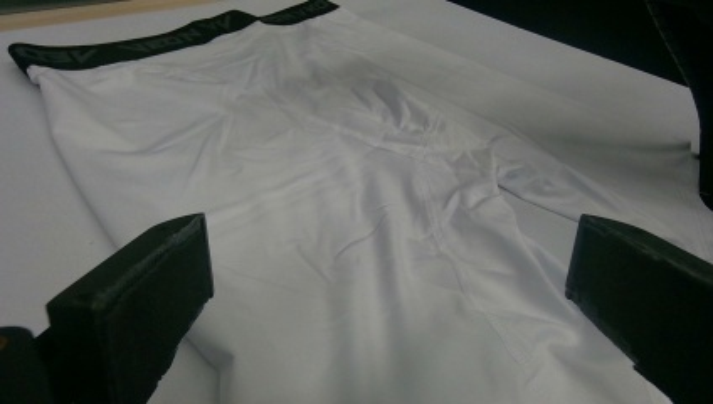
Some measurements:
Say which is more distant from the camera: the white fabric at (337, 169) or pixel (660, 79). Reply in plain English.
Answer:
Checking the white fabric at (337, 169) against pixel (660, 79), the farther from the camera turns out to be pixel (660, 79).
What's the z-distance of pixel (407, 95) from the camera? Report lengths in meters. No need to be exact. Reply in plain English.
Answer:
The camera sees pixel (407, 95) at a depth of 0.32 meters.
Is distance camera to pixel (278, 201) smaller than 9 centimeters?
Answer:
No.
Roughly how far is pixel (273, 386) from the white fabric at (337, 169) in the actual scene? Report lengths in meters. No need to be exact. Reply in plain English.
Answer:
Measured point to point, pixel (273, 386) and the white fabric at (337, 169) are 0.14 meters apart.
